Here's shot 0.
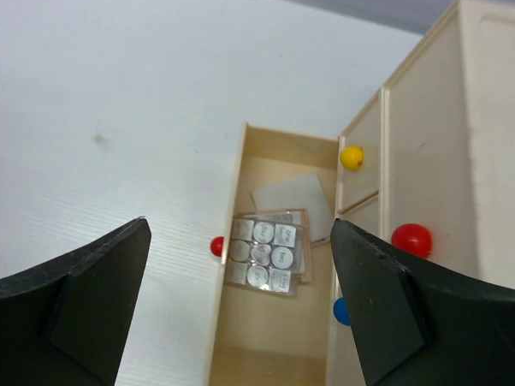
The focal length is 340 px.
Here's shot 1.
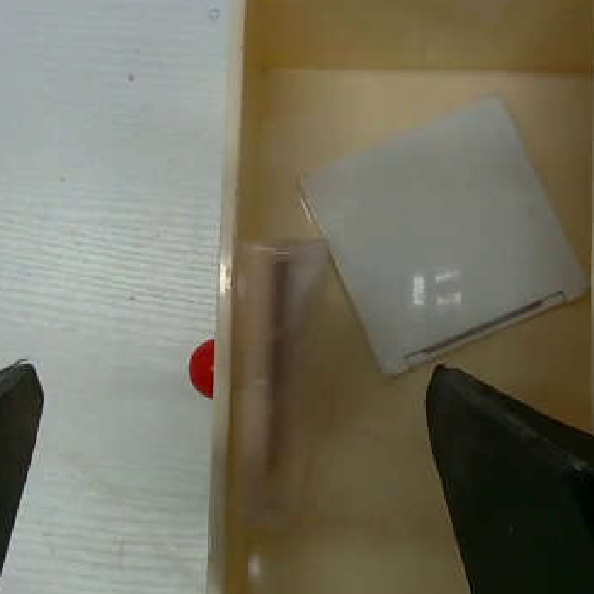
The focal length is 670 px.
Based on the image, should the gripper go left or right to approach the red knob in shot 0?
right
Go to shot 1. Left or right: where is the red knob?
left
